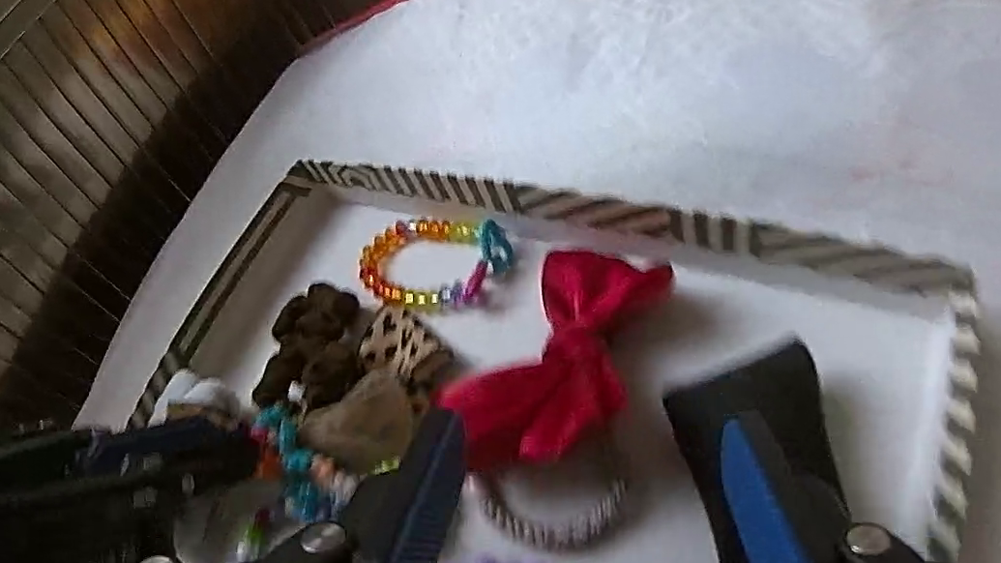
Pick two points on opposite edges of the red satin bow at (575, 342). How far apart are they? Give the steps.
Physical size ≈ 8.8 cm
Endpoints: (479, 469), (633, 267)
Size in pixels = √((633 − 479)² + (469 − 267)²) = 254 px
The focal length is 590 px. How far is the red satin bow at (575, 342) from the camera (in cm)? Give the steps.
Distance from the camera = focal length × physical size ÷ size in pixels = 590 × 8.8 ÷ 254 = 20.4 cm
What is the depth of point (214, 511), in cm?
21.7
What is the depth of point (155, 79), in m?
0.399
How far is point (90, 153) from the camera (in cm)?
35.6
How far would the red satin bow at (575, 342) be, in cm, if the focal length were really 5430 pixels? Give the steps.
Distance from the camera = focal length × physical size ÷ size in pixels = 5430 × 8.8 ÷ 254 = 188.1 cm
